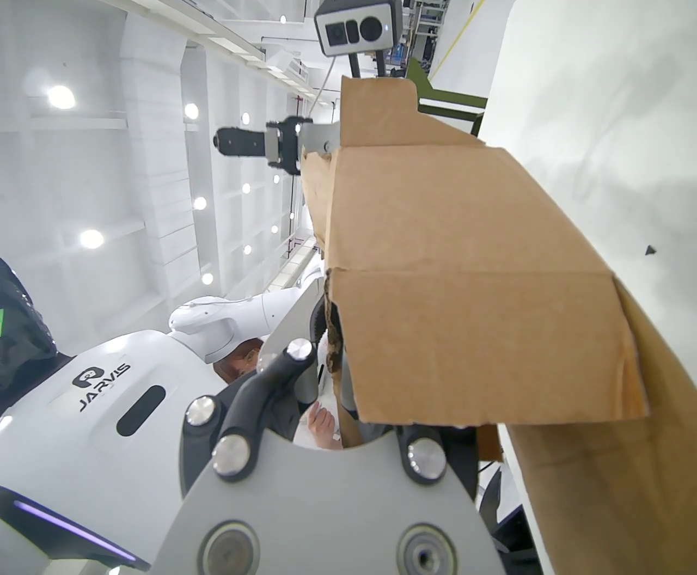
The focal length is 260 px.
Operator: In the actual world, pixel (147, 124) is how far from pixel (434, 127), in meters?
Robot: About 4.64 meters, straight-line.
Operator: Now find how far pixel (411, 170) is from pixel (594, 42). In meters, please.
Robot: It comes to 0.33 meters.
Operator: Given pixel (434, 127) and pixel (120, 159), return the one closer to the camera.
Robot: Pixel (434, 127) is closer.
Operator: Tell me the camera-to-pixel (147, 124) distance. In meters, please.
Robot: Somewhere near 3.32 meters.
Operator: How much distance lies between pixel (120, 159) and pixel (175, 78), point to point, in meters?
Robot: Straight line: 1.40 meters.
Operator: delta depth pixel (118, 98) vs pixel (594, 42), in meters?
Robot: My estimate is 2.91 meters.
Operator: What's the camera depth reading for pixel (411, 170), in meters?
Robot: That's 0.09 meters.
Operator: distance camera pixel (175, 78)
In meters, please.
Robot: Depth: 3.51 meters.
